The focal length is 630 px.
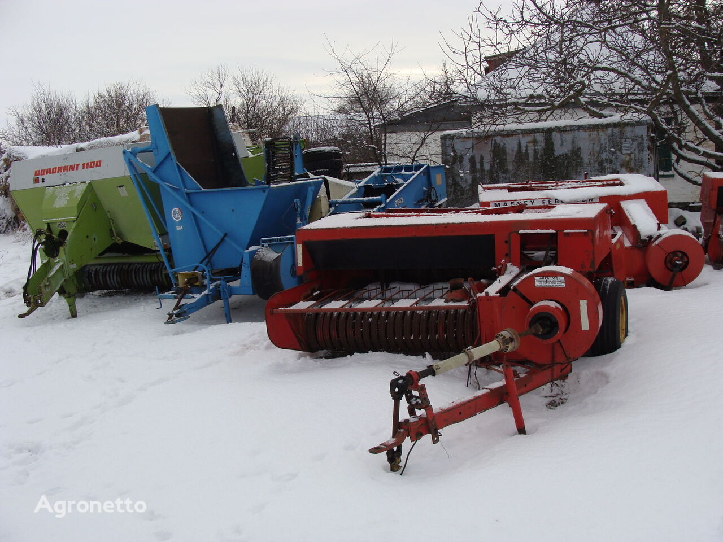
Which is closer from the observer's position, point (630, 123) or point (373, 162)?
point (630, 123)

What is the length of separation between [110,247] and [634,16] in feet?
26.1

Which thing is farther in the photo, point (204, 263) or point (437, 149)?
point (437, 149)

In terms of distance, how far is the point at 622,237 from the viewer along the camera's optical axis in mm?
5012

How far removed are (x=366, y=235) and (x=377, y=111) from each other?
429 inches

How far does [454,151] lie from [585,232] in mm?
6325

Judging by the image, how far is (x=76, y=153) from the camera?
25.1 ft

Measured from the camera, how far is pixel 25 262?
12.0 meters

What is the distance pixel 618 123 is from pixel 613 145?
0.32m

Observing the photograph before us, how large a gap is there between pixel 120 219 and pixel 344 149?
12715 mm

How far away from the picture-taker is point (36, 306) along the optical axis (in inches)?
277

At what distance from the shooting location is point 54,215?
748 cm

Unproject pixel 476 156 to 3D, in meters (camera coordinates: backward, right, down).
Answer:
(-10.01, 1.82, -1.82)

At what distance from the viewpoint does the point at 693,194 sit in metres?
14.5

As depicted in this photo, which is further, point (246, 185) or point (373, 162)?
point (373, 162)

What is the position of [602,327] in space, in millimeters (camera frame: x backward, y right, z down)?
(-3873, 1483, 349)

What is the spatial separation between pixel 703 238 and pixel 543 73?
3.99m

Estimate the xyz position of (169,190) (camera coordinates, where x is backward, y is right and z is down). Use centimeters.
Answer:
(-668, -203, -85)

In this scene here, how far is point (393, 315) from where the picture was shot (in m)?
4.30

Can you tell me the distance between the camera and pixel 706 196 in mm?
6699

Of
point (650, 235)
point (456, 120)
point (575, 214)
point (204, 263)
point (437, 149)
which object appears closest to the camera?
point (575, 214)

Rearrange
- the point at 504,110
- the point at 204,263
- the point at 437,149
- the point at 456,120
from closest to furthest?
the point at 204,263 < the point at 504,110 < the point at 456,120 < the point at 437,149

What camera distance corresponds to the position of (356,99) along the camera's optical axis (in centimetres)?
1456
